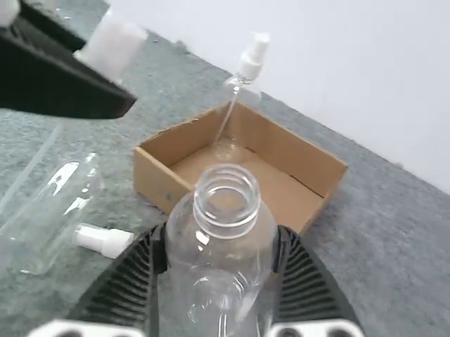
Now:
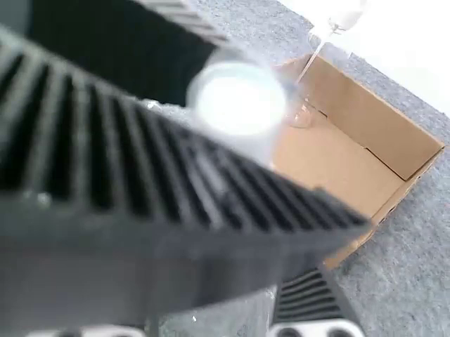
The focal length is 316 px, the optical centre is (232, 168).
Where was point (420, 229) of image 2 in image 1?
[343, 238]
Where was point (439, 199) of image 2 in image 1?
[357, 211]
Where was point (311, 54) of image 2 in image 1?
[230, 101]
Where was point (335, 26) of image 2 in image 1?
[243, 78]
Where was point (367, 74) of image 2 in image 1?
[286, 114]
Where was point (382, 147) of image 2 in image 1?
[303, 173]
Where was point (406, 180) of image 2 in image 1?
[324, 197]
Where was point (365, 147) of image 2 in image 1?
[290, 175]
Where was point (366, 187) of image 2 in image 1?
[294, 208]
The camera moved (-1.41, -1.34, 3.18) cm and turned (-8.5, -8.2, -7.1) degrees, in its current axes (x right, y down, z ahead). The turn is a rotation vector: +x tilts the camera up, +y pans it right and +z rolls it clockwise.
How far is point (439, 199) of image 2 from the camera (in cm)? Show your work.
Match in image 1: (357, 211)
Lens distortion: small
With the camera's turn undone = (357, 211) rotated by (8.5, 8.2, 7.1) degrees = (407, 184)
Parallax in x = 407 - 439 = -32 px
Pixels from centre = 407 - 232 = 175 px
Depth = (focal length * move right - pixels from centre * move ahead) / parallax = (316 * (-1.41) - 175 * 3.18) / (-32) = (-445.56 - 556.5) / (-32) = -1002.06 / (-32) = 31.3 cm
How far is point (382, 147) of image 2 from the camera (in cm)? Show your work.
Match in image 1: (303, 173)
Lens distortion: small
With the camera's turn undone = (303, 173) rotated by (8.5, 8.2, 7.1) degrees = (355, 137)
Parallax in x = 355 - 382 = -27 px
Pixels from centre = 355 - 232 = 123 px
Depth = (focal length * move right - pixels from centre * move ahead) / parallax = (316 * (-1.41) - 123 * 3.18) / (-27) = (-445.56 - 391.14) / (-27) = -836.7 / (-27) = 31.0 cm
